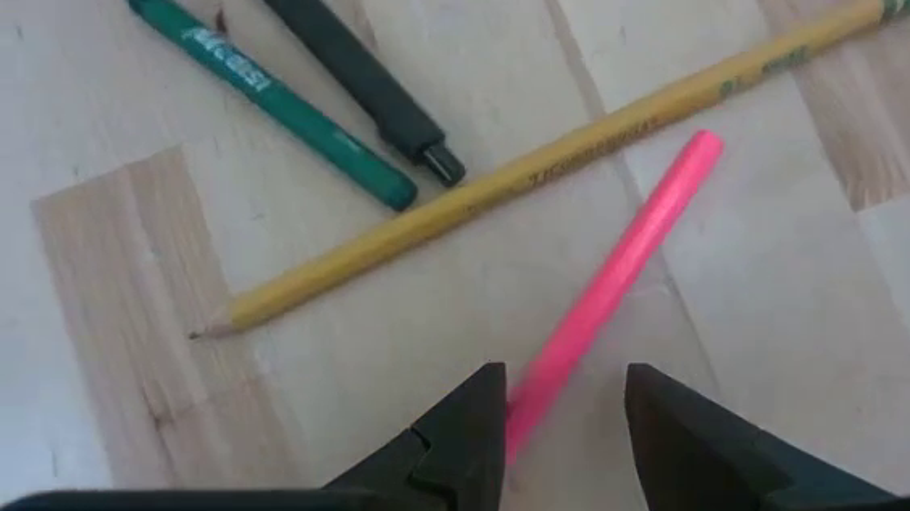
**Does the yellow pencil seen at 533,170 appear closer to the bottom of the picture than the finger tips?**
no

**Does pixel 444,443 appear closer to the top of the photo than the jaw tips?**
no

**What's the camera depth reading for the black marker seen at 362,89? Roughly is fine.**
around 12 centimetres

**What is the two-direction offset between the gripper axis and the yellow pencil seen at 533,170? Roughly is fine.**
left 1 centimetre, then up 4 centimetres

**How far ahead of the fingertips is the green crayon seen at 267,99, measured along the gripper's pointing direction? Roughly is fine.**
around 3 centimetres

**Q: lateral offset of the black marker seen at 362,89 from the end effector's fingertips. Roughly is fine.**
left 5 centimetres

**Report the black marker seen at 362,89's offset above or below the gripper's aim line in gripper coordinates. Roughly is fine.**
up 6 centimetres

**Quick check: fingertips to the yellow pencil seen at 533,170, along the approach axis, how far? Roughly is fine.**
around 2 centimetres

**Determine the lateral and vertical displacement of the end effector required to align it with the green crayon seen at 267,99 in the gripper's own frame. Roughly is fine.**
left 7 centimetres, then up 6 centimetres

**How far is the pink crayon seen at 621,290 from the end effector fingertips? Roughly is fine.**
around 2 centimetres

